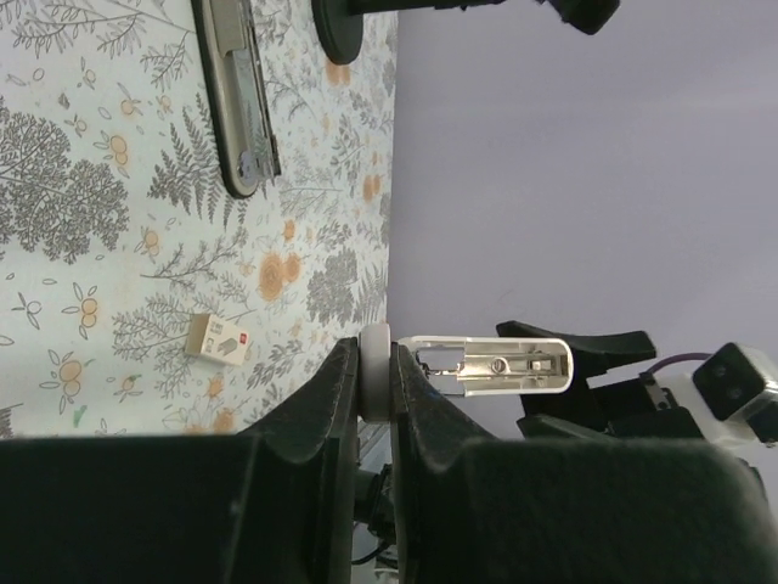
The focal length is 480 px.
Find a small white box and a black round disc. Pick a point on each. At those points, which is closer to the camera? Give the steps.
Small white box: at (214, 340), depth ≈ 35.3 cm
Black round disc: at (338, 29), depth ≈ 51.5 cm
Comparison: 35.3 < 51.5
Closer to the camera: small white box
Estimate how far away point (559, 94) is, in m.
0.737
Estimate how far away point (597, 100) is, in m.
0.722
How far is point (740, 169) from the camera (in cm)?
66.8
